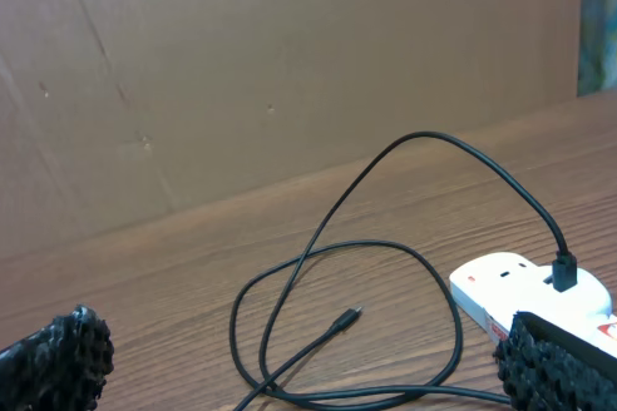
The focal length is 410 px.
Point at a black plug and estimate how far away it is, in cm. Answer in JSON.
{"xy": [563, 266], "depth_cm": 25.7}
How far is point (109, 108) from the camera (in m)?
0.572
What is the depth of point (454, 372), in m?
0.277
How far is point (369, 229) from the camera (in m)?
0.461
